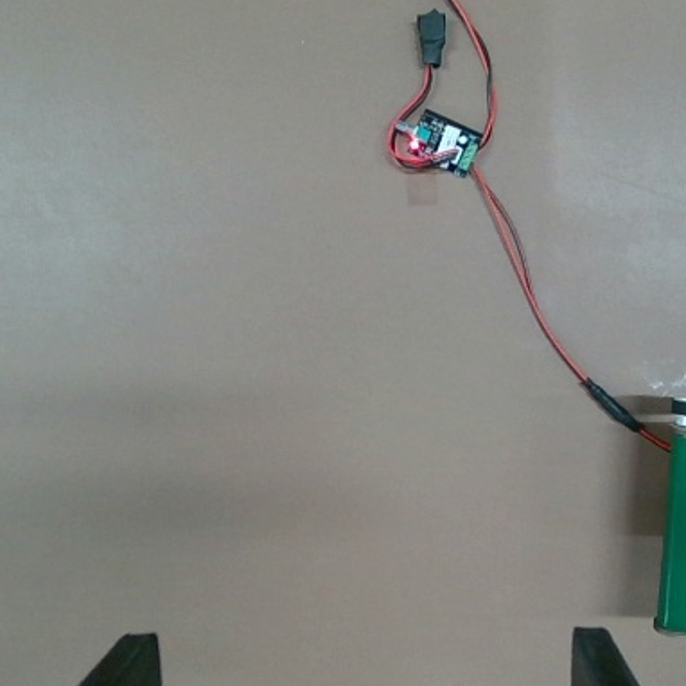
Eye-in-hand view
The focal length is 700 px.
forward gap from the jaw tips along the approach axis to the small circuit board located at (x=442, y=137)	0.381 metres
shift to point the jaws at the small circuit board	Right by 0.030 metres and up by 0.215 metres
